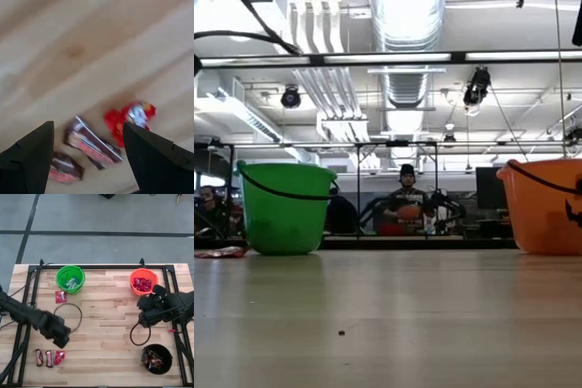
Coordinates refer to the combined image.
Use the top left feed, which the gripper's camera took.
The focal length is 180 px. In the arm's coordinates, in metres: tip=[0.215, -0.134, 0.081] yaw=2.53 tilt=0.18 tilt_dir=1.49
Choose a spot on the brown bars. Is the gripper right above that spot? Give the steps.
Brown bars: at (90, 145)
Going straight down, the gripper lands at: (75, 76)
Error right in the image: about 0.017 m
Error up in the image: about -0.081 m
Image right, in the arm's axes = (cos(yaw), sin(yaw)) = (cos(2.53), sin(2.53)) = (-0.819, 0.574)
Image up, in the arm's axes = (-sin(yaw), cos(yaw)) = (-0.574, -0.819)
Move = error right * image right + error up * image up = 0.017 * (-0.819, 0.574) + (-0.081) * (-0.574, -0.819) = (0.033, 0.076) m
Target = tip + move = (0.215, -0.134) + (0.033, 0.076) = (0.248, -0.058) m
Distance to move = sqrt(0.033^2 + 0.076^2) = 0.083 m
Lined up (within 0.02 m)? 0.083 >= 0.02, so no
